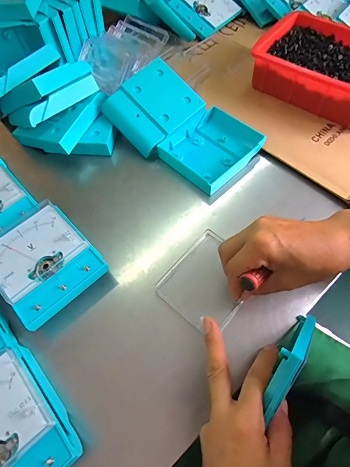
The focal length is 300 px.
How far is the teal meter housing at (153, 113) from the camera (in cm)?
44.2
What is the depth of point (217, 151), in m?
0.409
